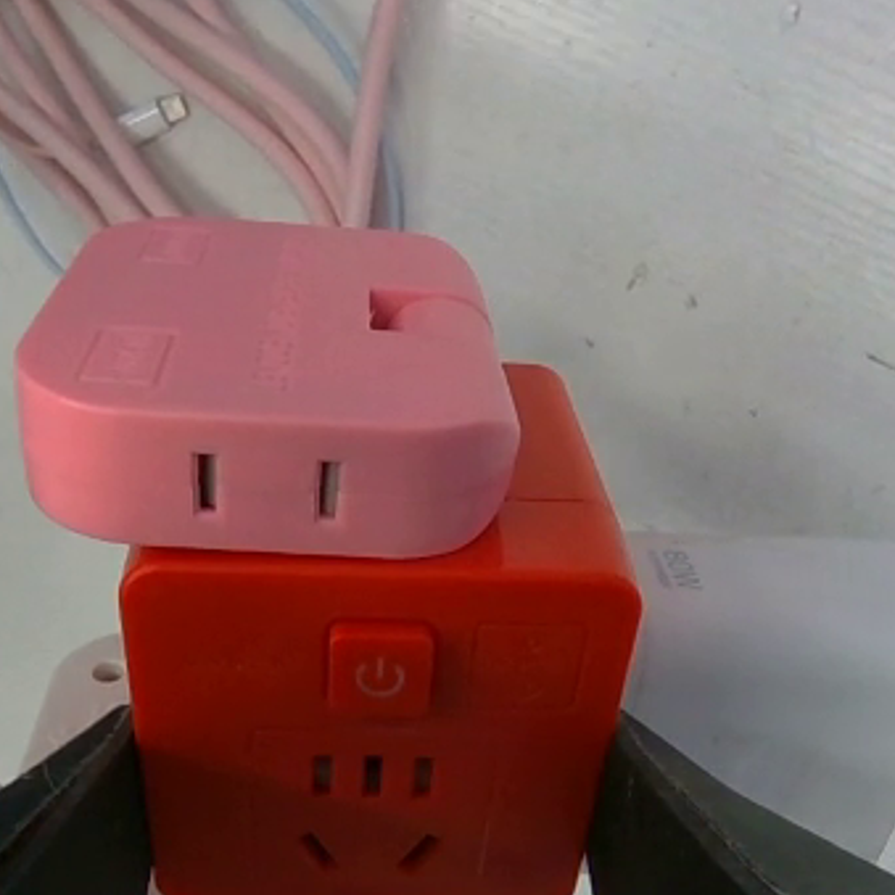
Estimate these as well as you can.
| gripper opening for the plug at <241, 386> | 5 centimetres |
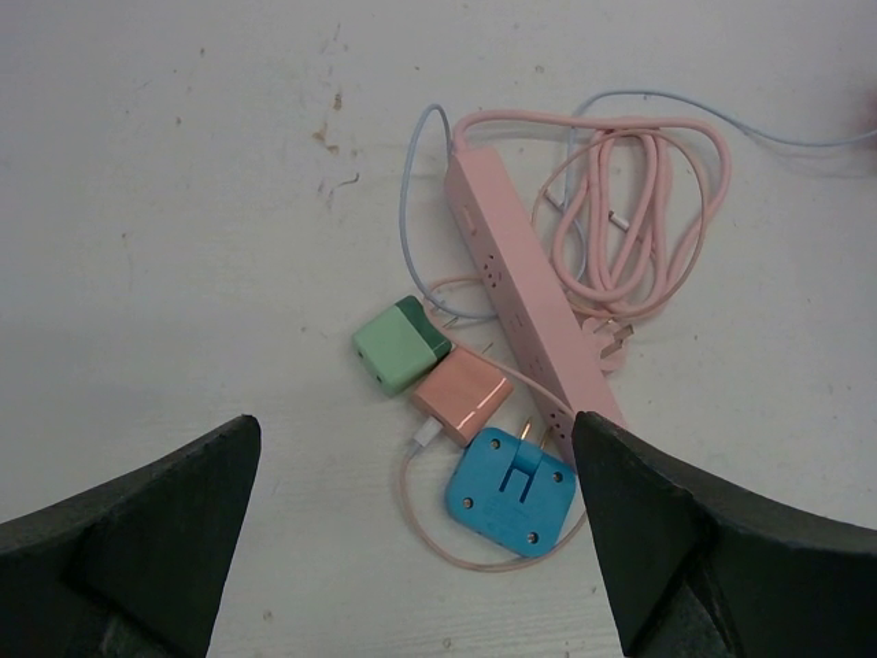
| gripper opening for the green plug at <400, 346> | 4 centimetres |
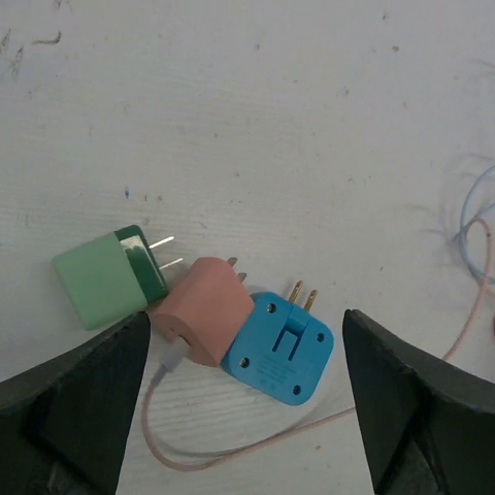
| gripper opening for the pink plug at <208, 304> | 4 centimetres |
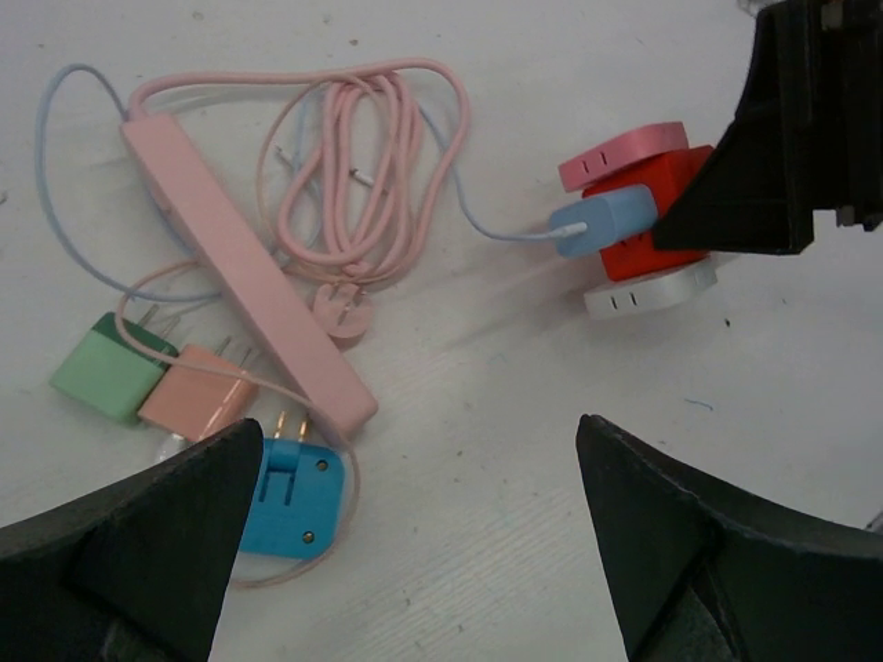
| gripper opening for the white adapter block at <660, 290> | 2 centimetres |
